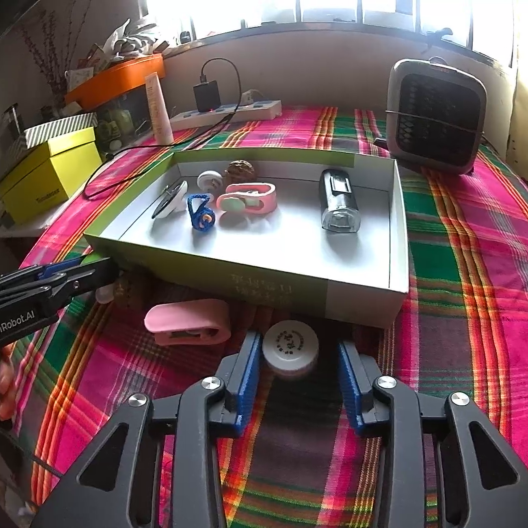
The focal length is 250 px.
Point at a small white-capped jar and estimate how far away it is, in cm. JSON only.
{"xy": [290, 343], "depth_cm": 11.3}
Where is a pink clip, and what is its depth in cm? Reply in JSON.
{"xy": [190, 321], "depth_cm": 11.8}
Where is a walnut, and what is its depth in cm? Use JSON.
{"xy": [129, 288], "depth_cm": 13.6}
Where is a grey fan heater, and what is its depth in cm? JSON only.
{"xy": [436, 115], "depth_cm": 20.0}
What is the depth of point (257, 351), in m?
0.105
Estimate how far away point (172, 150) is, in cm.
34.5
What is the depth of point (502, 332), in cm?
11.9
